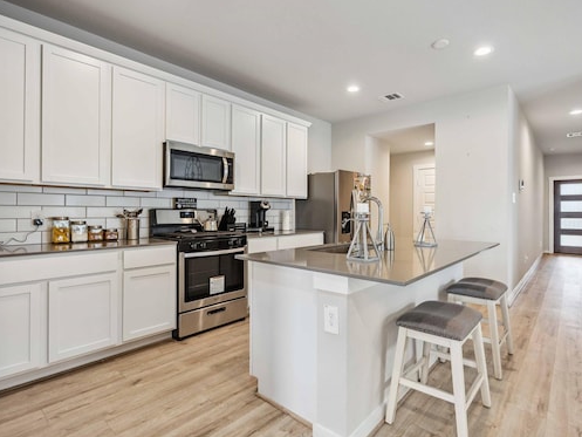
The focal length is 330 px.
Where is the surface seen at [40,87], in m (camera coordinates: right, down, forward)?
(-1.76, -0.92, 2.48)

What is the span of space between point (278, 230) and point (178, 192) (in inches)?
59.9

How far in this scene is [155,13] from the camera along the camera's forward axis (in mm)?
2616

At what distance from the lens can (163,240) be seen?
3028 millimetres

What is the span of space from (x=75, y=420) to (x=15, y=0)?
2905 mm

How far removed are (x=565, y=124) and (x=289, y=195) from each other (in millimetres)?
5091

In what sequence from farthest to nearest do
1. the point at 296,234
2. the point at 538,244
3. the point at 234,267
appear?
the point at 538,244 > the point at 296,234 > the point at 234,267

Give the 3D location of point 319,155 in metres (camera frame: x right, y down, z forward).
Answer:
(0.48, -1.04, 5.48)

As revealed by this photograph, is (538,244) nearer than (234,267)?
No

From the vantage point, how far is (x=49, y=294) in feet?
7.60

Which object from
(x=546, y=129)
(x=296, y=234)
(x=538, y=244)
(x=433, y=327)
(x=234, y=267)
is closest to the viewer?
(x=433, y=327)

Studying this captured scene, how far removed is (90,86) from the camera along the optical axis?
107 inches

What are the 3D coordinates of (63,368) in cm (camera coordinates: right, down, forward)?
(-161, 107, 248)

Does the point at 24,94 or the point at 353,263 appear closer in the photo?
the point at 353,263

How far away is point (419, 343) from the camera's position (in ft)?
7.37

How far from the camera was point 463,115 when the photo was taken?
4.11 metres

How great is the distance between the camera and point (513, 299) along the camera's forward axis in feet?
13.3

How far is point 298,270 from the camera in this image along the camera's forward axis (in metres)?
1.83

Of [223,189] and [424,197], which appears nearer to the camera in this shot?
[223,189]

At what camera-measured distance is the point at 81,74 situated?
8.71 ft

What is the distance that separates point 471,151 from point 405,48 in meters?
1.76

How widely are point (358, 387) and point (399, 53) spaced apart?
2.90 meters

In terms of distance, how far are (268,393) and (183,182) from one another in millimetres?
2093
